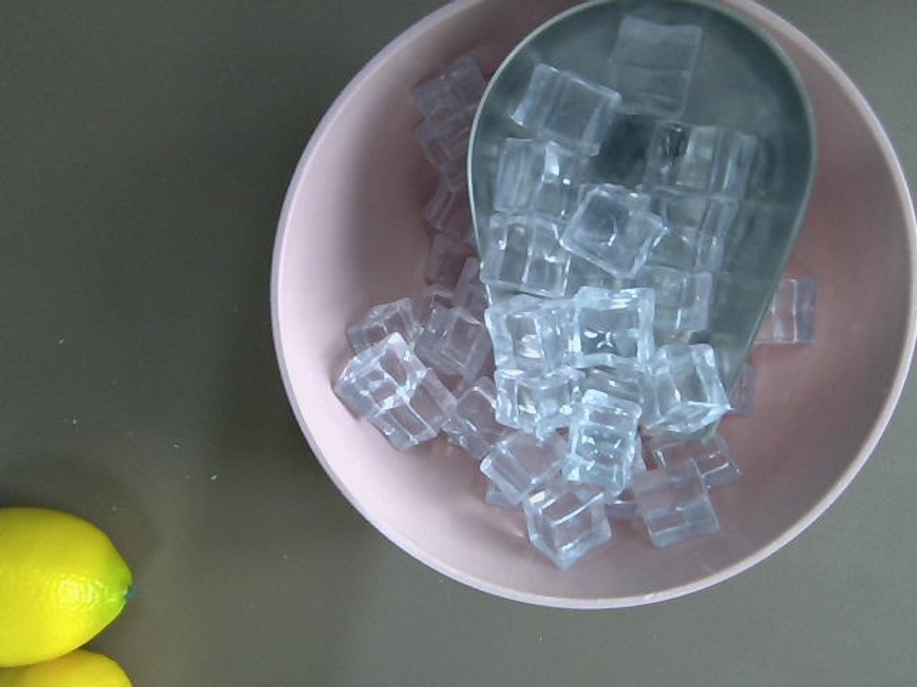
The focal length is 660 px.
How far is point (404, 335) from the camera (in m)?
0.26
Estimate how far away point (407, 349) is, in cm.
24.8
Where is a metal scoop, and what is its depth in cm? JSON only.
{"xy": [774, 115], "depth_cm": 19.0}
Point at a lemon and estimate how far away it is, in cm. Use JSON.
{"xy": [50, 578], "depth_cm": 28.5}
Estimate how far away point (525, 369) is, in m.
0.23
